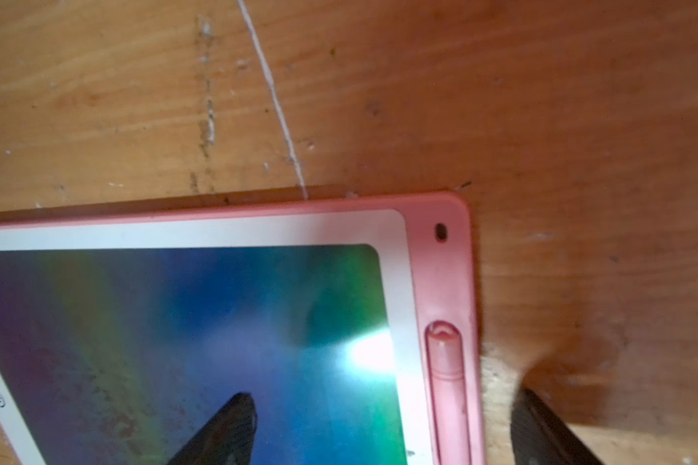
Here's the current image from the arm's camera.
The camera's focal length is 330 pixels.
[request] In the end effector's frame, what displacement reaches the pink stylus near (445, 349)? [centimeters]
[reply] 1.6 cm to the right, 1.5 cm up and 0.7 cm forward.
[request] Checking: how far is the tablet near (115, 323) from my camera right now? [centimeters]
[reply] 13.6 cm.
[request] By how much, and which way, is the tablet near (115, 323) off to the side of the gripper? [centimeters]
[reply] 11.2 cm to the left.
